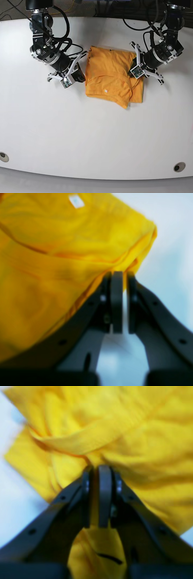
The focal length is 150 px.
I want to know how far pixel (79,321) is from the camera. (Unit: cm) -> About 7.3 centimeters
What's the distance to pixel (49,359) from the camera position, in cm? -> About 5.4 centimeters
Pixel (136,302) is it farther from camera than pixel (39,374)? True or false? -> True
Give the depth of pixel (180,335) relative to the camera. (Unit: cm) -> About 5.5 centimeters
